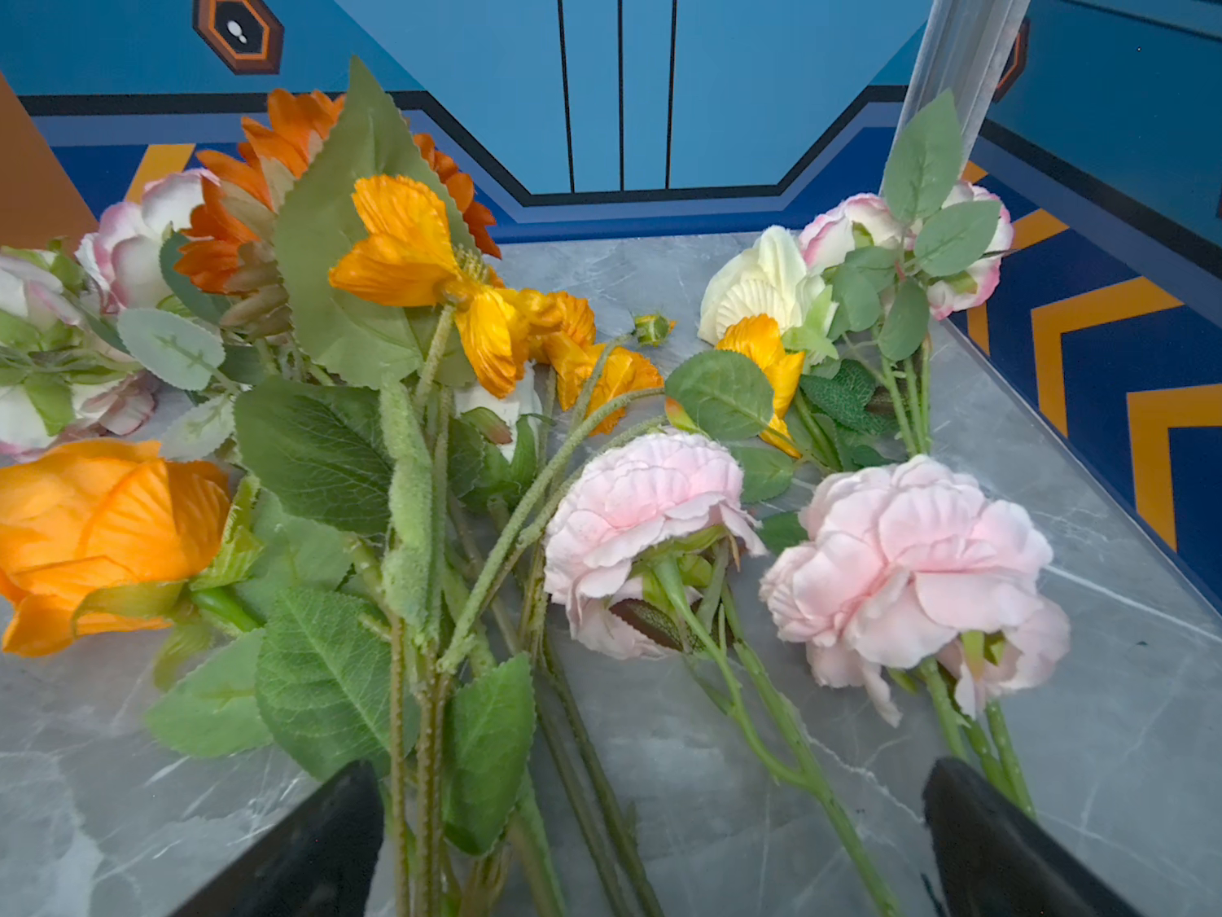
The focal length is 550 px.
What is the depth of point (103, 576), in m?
0.166
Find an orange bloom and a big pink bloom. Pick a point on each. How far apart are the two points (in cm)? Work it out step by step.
Orange bloom: at (83, 520), depth ~ 16.6 cm
Big pink bloom: at (919, 561), depth ~ 14.5 cm
Difference in the image plane ~ 24.3 cm
Depth difference = 16.6 - 14.5 = 2.1 cm
Straight-line distance = sqrt(difference in the image plane**2 + depth difference**2) = sqrt(24.3**2 + 2.1**2) = 24.4 cm
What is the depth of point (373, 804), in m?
0.093
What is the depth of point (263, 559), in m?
0.186
